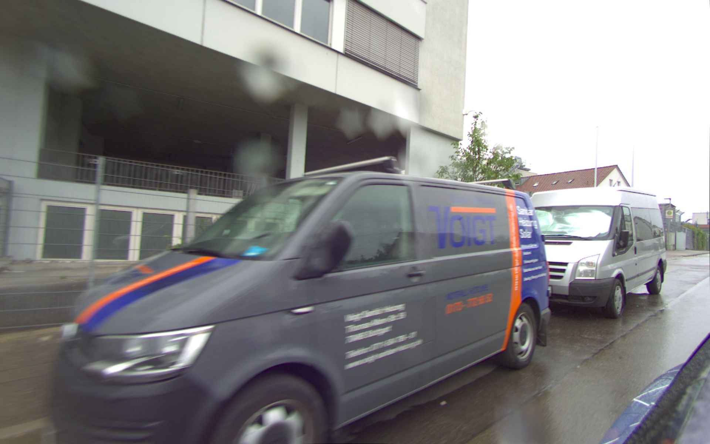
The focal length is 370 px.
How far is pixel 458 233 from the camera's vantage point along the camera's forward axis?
3175 mm

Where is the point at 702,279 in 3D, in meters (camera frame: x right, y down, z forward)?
(9.84, 1.65, 10.27)

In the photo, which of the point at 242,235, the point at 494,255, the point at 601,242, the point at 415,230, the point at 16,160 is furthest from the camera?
the point at 16,160

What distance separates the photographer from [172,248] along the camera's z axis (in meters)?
2.89

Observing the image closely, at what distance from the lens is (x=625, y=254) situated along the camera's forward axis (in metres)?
6.18

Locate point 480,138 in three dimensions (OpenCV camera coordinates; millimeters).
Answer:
(4534, -2642, 12785)

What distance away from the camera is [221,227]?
3.45 m

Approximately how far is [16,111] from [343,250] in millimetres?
10817

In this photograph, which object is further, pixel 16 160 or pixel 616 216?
pixel 16 160

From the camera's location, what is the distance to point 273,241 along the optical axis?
2166mm

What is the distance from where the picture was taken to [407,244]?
2870 millimetres

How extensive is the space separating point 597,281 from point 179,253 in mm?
5927

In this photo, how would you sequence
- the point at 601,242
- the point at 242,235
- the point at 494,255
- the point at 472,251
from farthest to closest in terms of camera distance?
the point at 601,242 → the point at 494,255 → the point at 472,251 → the point at 242,235

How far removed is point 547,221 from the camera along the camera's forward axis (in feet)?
14.0

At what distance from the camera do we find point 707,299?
7.35 meters

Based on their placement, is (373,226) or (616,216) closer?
(373,226)

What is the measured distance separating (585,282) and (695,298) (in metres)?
3.85

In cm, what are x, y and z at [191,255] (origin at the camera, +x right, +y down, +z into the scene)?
(-105, 24, 242)

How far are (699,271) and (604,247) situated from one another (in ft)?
31.2

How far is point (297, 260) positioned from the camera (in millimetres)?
3837

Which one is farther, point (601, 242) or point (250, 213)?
point (601, 242)

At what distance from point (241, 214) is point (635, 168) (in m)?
33.7

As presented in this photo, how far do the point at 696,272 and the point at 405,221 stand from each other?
1373 centimetres
